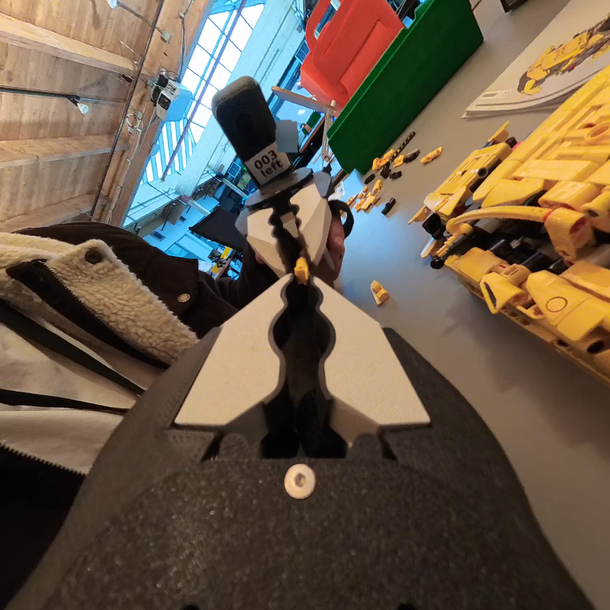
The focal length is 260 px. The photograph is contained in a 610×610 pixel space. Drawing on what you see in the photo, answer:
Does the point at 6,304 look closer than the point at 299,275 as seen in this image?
No

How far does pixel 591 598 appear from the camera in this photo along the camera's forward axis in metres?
0.082

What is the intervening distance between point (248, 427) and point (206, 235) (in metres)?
1.232

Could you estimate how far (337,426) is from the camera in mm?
72

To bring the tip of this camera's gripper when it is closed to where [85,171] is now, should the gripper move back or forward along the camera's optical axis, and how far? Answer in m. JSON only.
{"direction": "forward", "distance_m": 3.908}

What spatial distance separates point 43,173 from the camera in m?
3.414

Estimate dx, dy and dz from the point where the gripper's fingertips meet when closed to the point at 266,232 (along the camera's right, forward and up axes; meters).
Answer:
(-0.027, 0.036, 0.038)

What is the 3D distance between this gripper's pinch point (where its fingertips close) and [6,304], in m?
0.273

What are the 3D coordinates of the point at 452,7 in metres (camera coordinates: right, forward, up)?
(0.224, 0.389, 0.451)

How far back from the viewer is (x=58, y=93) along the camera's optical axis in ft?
10.138

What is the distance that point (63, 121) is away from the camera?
334.1cm

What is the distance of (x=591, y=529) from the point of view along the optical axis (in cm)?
8.9

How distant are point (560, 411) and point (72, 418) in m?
0.320

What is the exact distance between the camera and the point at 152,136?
4.268 m

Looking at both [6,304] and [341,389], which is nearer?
[341,389]

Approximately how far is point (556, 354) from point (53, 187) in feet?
17.937

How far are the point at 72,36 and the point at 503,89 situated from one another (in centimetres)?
472.5

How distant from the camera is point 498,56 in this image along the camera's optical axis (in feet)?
1.139

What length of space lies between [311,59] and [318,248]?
1081 mm

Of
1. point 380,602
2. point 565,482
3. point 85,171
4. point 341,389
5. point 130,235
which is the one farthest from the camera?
point 85,171

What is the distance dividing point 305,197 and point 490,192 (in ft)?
0.420

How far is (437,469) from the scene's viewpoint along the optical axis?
5.5 cm

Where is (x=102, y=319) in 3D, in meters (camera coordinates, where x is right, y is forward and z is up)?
(-0.193, 0.244, -0.013)

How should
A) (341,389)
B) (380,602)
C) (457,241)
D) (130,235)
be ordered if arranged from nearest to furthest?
(380,602)
(341,389)
(457,241)
(130,235)

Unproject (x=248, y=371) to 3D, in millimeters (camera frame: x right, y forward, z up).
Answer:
(-17, 78, -20)

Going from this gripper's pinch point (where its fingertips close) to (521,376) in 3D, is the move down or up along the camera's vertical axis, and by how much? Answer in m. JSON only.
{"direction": "down", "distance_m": 0.051}

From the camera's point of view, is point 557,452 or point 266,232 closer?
point 557,452
